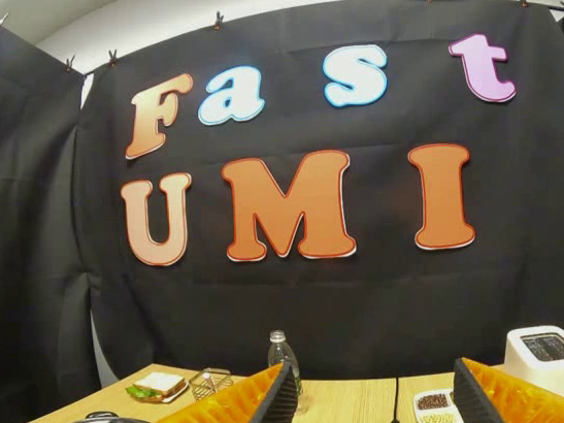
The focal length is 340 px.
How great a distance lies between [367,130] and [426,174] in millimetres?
202

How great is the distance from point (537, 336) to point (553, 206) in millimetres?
442

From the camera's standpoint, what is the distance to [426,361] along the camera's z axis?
28.46 inches

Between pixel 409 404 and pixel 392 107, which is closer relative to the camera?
pixel 409 404

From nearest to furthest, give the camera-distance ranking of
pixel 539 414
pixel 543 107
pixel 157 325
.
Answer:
pixel 539 414
pixel 543 107
pixel 157 325

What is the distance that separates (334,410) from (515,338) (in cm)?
40.8

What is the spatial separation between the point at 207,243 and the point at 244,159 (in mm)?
286

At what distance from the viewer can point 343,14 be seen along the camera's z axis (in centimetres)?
88.8

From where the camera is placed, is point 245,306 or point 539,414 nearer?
point 539,414

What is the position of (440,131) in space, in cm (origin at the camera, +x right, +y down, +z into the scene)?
(40.0, -24.2, 76.2)

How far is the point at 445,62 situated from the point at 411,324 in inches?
32.73

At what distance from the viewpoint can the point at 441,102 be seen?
0.764 m

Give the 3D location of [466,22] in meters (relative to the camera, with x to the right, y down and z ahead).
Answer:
(0.528, -0.703, 0.765)

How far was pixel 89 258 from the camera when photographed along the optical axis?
94.6 centimetres

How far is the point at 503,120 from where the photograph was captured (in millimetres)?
710

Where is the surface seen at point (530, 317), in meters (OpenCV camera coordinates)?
(0.635, 0.323, 0.645)

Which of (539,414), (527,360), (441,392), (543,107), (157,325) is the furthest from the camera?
(157,325)

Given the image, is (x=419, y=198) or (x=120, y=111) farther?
(x=120, y=111)

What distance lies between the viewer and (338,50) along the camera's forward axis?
870 millimetres

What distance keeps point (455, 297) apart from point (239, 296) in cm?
57.6

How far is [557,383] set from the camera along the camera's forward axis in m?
0.295

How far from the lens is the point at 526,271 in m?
0.663

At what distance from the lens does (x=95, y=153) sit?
3.232ft
